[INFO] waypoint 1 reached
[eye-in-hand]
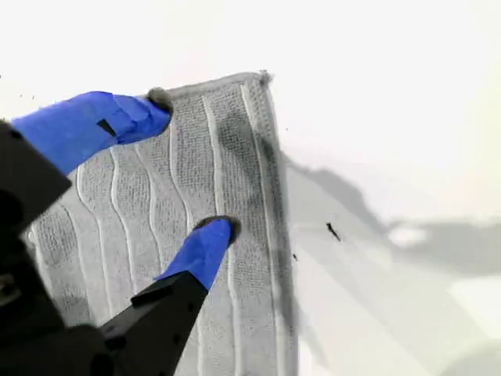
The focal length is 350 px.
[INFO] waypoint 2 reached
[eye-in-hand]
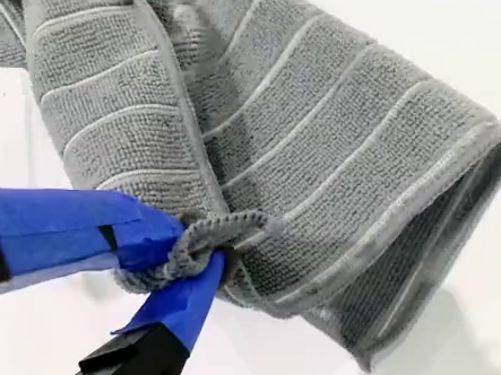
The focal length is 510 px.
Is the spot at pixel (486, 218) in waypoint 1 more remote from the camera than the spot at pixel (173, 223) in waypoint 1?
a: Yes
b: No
b
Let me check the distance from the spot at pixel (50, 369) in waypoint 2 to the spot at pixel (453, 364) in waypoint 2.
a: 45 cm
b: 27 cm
b
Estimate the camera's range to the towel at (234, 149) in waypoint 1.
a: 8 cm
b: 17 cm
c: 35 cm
b
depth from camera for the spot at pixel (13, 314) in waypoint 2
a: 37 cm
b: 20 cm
a
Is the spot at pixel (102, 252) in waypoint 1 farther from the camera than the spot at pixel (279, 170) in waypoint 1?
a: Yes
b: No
a
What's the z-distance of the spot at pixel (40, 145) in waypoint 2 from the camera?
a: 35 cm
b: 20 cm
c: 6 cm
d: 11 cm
a
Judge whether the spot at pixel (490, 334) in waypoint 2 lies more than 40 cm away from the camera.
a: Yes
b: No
b
